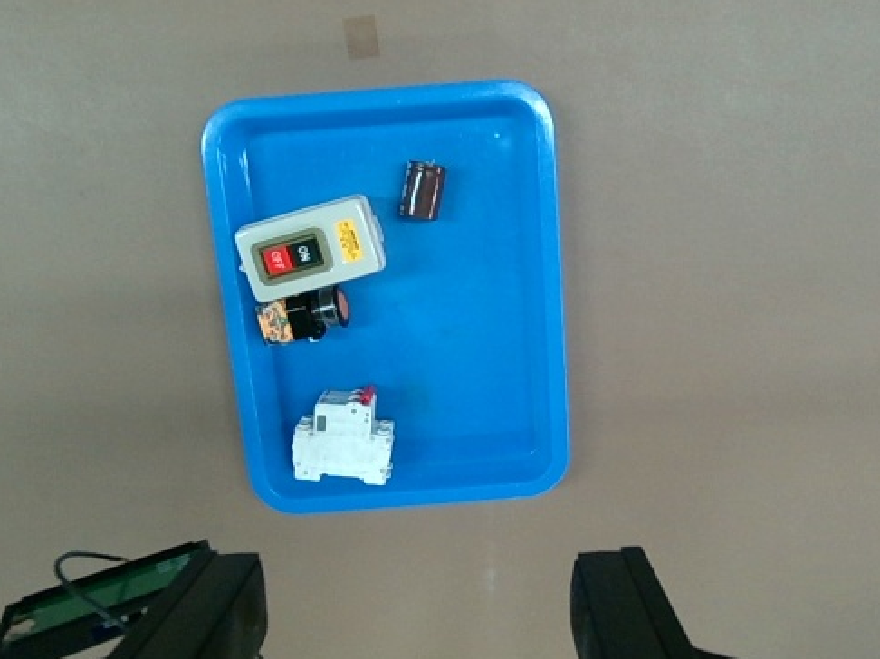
The blue tray is approximately 10.3 in in width.
The camera is separated from the blue tray by 22.9 in.
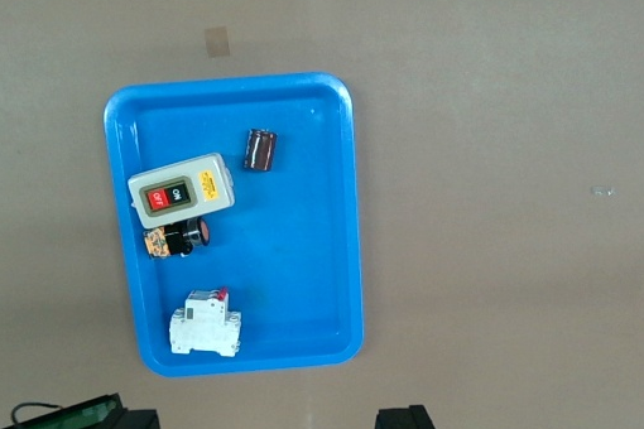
The camera is separated from the blue tray by 22.8 in.
